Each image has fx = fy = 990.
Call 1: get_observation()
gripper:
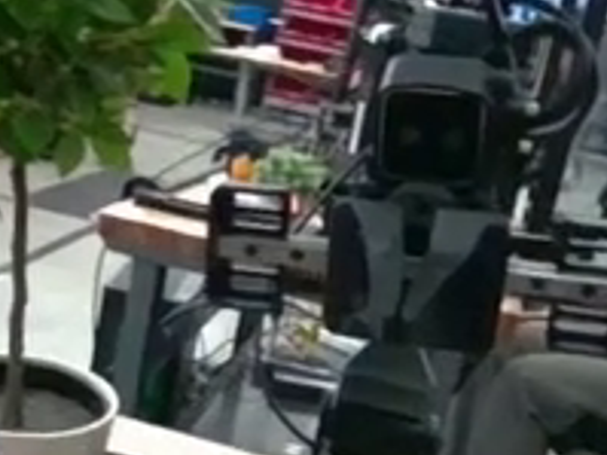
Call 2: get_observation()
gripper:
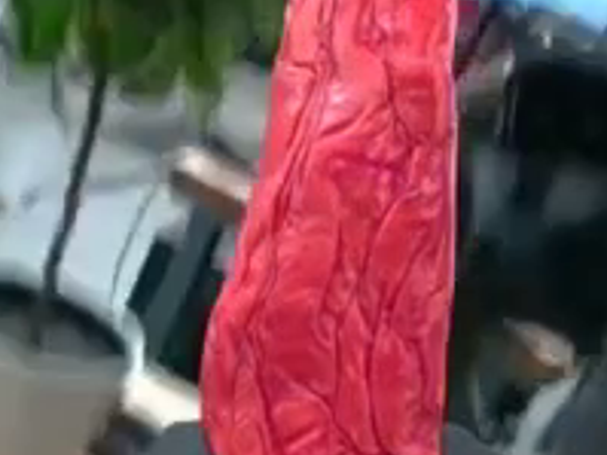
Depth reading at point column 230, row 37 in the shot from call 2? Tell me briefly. About 497 mm from the camera.
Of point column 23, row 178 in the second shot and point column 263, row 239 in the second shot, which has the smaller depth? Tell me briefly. It looks like point column 263, row 239 in the second shot is nearer.
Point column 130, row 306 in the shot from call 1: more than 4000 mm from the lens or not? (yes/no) no
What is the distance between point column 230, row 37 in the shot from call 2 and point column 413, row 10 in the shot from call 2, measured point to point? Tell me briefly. Close to 396 mm.
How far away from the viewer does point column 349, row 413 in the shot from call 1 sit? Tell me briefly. Around 721 mm.
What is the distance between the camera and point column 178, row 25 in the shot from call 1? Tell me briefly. About 539 mm.
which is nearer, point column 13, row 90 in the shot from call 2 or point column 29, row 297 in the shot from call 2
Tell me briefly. The nearer one is point column 29, row 297 in the shot from call 2.
